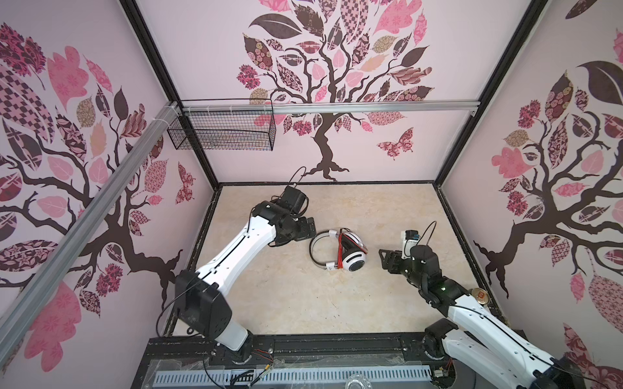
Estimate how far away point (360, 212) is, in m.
1.125
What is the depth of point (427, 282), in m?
0.619
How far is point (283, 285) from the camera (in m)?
0.904
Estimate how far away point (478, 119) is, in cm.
97.0
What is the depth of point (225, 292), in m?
0.455
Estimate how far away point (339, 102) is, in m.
0.949
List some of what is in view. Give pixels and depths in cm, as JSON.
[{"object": "black base rail", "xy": [327, 350], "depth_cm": 77.1}, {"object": "black wire basket", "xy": [213, 132], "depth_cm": 122.7}]
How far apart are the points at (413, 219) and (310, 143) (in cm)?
59.9
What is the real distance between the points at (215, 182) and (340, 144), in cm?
66.8
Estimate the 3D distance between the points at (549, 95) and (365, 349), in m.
0.953
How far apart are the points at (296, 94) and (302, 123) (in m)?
0.126
